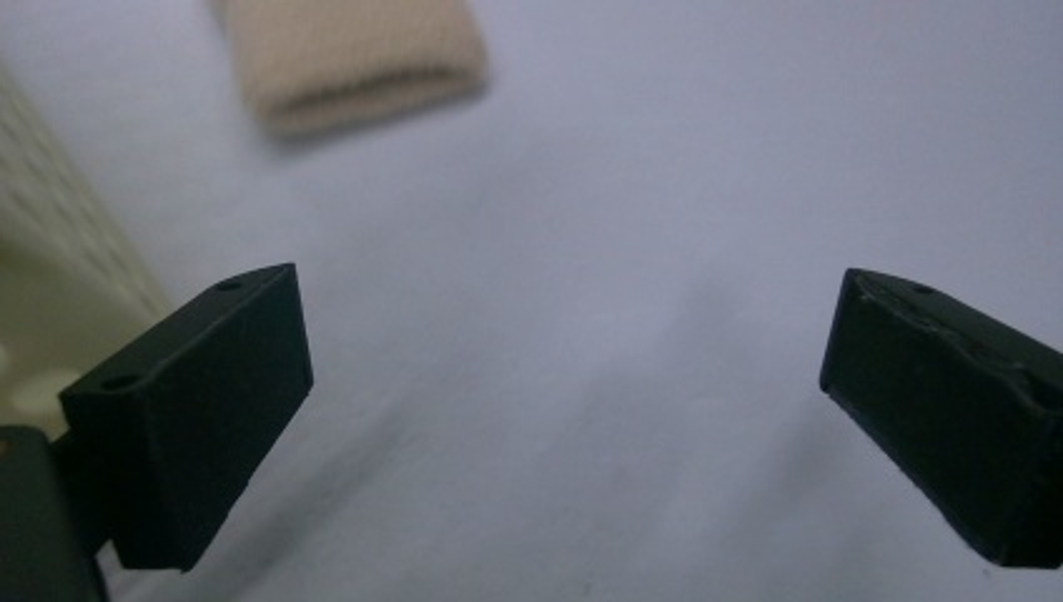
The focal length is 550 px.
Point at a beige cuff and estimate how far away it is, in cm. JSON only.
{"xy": [357, 56], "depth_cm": 15.1}
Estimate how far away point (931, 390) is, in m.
0.07
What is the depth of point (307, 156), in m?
0.16
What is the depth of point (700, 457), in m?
0.12
